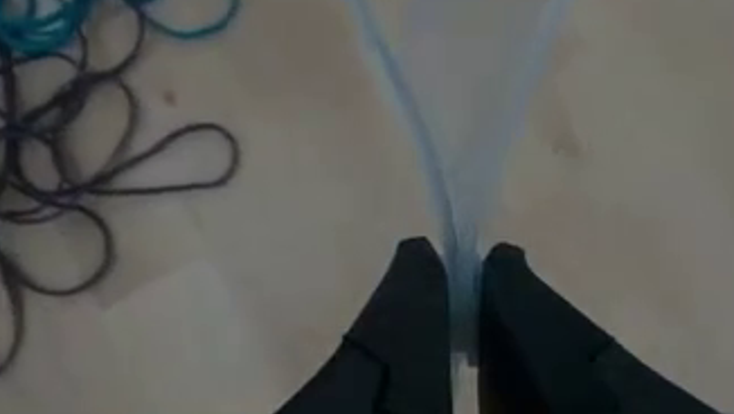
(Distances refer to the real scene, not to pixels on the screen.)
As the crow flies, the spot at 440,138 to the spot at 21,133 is 6.2 in.
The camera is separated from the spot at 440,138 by 10.6 in.
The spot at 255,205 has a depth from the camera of 10.6 in.
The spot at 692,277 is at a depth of 10.2 in.
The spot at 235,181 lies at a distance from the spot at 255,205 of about 0.5 in.
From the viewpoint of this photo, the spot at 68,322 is 10.5 in away.
